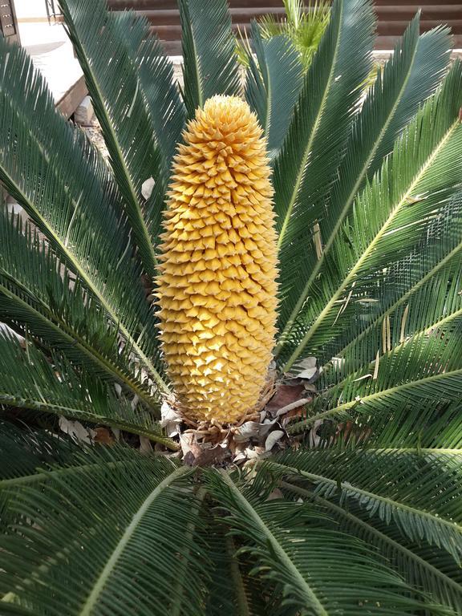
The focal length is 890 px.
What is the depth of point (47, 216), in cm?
126.5
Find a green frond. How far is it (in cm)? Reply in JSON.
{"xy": [356, 168], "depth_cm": 139.8}
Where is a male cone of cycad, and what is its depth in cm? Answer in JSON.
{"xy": [220, 264], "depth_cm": 113.0}
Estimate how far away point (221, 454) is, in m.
1.217
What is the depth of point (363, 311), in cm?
134.8
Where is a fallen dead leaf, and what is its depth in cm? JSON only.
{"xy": [285, 397], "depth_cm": 130.8}
